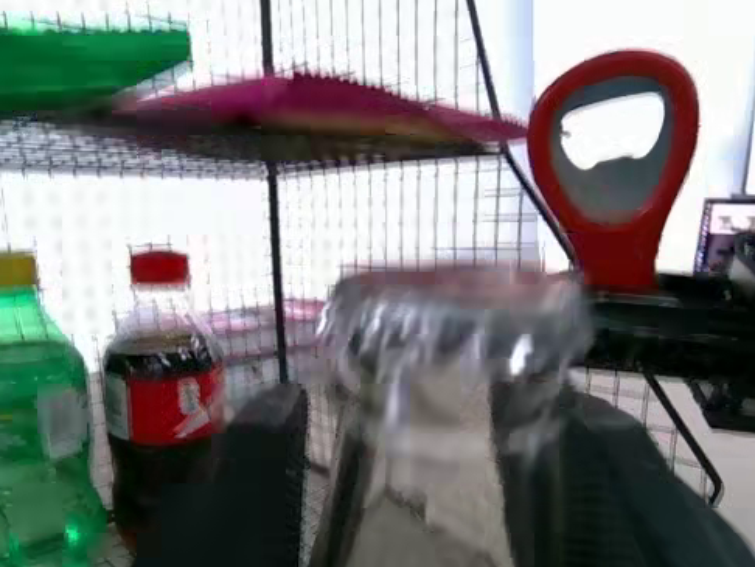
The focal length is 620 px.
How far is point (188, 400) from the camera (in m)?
0.324
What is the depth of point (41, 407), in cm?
28.4
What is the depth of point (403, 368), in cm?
8.3
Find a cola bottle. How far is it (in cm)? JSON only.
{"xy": [165, 409], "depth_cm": 32.0}
